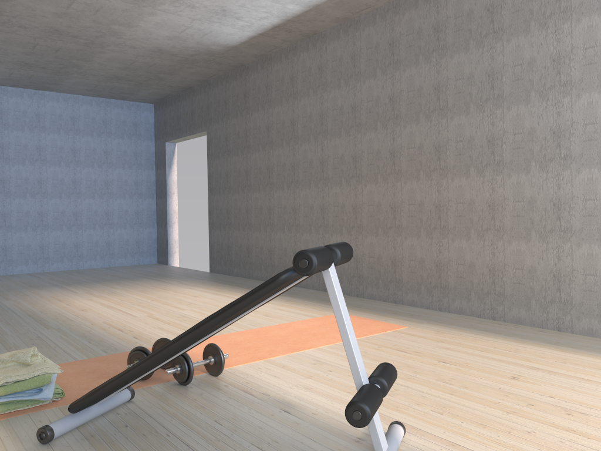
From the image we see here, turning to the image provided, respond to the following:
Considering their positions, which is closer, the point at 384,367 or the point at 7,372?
the point at 384,367

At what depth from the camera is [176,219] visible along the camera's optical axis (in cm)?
882

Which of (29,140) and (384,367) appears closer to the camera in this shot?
(384,367)

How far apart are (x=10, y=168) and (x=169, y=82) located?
105 inches

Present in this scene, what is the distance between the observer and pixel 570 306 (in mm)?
3568

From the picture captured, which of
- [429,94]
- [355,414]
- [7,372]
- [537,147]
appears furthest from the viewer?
[429,94]

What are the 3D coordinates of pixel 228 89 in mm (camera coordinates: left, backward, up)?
(983, -7057, 1842)

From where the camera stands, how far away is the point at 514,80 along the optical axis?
384 cm

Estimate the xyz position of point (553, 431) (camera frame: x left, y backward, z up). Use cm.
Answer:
(-98, -201, -80)

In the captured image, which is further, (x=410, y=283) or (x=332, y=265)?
(x=410, y=283)

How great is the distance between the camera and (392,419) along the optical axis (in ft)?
7.07

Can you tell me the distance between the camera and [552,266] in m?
3.66

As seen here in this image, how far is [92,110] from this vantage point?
8.39m

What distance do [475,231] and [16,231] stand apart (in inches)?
263

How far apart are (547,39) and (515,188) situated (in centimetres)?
106

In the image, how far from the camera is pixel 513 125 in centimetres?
386

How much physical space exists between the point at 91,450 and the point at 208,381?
810mm

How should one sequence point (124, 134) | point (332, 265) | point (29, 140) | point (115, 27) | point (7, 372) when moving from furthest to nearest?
point (124, 134) > point (29, 140) > point (115, 27) > point (7, 372) > point (332, 265)

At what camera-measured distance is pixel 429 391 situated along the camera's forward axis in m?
2.47

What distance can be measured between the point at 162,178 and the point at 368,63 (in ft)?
16.2

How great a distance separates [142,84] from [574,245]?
6.25m

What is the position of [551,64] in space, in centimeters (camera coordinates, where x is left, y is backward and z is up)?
(-175, -363, 112)

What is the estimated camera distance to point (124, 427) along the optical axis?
83.4 inches
